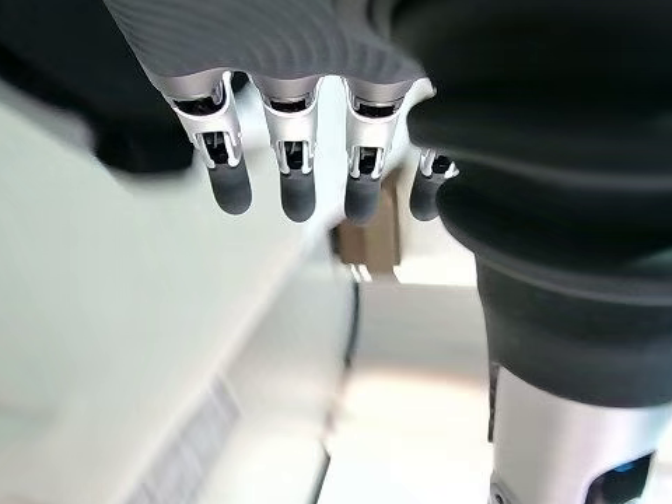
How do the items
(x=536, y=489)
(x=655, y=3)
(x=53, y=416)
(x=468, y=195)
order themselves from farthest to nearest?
(x=53, y=416)
(x=536, y=489)
(x=468, y=195)
(x=655, y=3)

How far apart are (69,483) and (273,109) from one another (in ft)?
1.192

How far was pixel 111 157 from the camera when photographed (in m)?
0.308

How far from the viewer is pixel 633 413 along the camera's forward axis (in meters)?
0.081

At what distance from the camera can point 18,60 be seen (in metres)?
0.242

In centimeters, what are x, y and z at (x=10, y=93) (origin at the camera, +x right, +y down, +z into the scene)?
(-17.8, -8.6, 24.6)

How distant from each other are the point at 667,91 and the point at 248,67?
6.8 cm

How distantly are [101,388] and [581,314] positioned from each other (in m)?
0.358

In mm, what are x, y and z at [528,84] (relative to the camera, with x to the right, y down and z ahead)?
(23, -20, 56)

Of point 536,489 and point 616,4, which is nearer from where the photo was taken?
point 616,4

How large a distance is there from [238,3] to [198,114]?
0.215ft

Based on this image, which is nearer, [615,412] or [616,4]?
[616,4]

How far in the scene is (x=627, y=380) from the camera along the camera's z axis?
2.89 inches

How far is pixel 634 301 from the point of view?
0.190ft

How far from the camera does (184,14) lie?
0.076 m

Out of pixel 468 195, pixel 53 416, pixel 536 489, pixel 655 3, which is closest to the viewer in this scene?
pixel 655 3

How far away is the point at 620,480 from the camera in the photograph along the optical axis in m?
0.099

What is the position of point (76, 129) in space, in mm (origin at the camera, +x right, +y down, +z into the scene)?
(-164, -76, 282)

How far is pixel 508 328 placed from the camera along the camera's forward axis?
0.083 metres

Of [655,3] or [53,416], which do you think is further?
[53,416]

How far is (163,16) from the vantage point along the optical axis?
3.04 inches

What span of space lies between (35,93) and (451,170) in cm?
25.5
